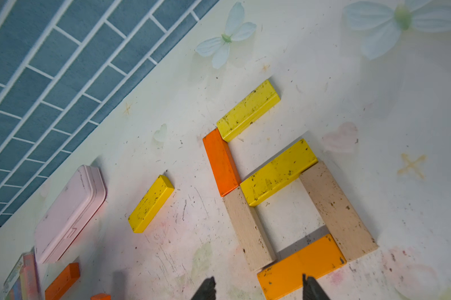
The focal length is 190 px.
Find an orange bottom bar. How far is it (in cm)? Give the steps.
Location: (300, 268)
Edges: (262, 289), (338, 248)
Size in the image = √((338 - 262)² + (289 - 248)²) = 86 px
Real size ≈ 8.6 cm
Distance from the camera = focal length · real size / size in the image = 190 · 8.6 / 86 = 19.0 cm
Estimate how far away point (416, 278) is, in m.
0.160
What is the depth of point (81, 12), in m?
0.314
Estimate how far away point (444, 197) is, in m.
0.164
